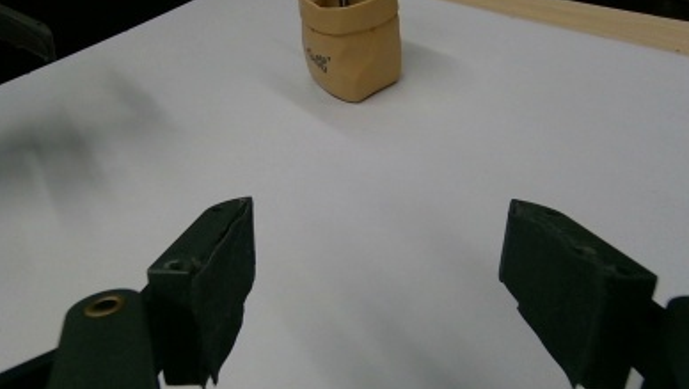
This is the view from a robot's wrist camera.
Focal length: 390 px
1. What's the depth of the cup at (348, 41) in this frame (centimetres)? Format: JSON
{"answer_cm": 27.2}
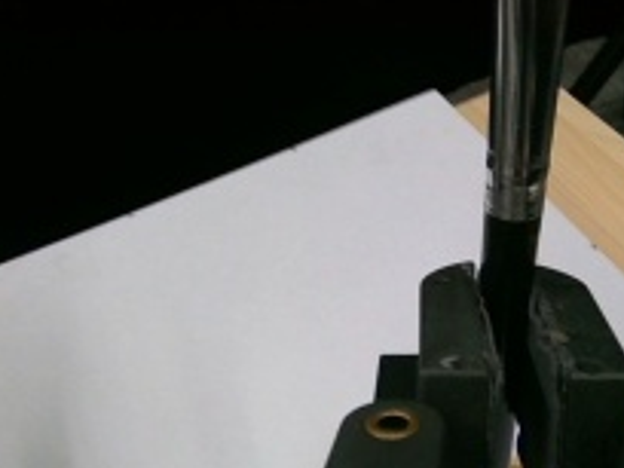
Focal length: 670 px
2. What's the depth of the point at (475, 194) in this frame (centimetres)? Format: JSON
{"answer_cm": 43.5}
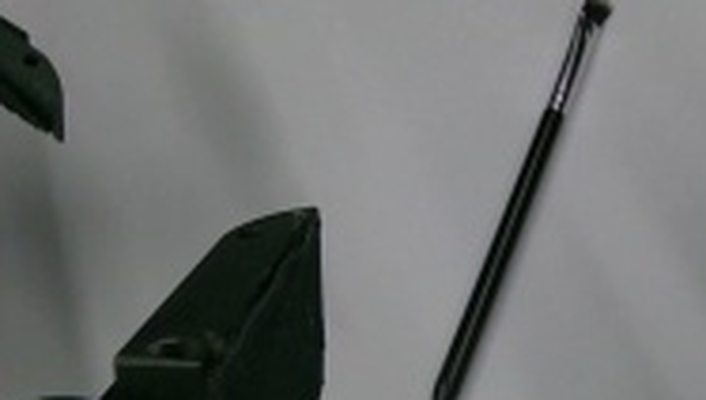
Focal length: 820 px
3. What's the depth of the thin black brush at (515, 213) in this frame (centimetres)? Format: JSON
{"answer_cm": 24.7}
